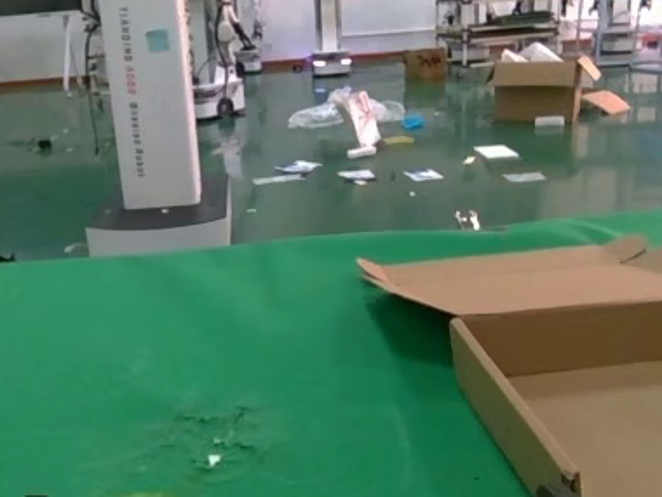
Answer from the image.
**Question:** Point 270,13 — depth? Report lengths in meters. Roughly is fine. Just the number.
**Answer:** 6.11

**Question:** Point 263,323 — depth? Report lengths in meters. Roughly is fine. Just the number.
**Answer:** 0.62

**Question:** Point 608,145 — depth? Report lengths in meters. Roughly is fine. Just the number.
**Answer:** 3.90

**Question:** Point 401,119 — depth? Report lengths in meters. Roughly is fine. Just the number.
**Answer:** 4.58

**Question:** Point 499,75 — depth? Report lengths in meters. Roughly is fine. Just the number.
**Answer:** 4.47

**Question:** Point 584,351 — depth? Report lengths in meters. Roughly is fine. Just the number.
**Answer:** 0.53

